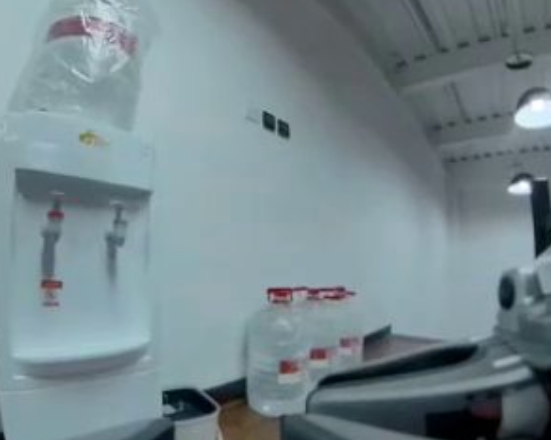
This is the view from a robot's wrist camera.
- What distance separates pixel (251,144) from the camera? I need it in meters. Format: JSON
- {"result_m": 1.37}
- Is pixel (376,212) farther from the camera than pixel (319,431), or is it the other way around? Format: JSON
- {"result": "pixel (376,212)"}
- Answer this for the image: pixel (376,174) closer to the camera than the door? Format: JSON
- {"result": null}
- 0.9 metres: is the dispenser farther than that from the camera? Format: JSON
- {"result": false}
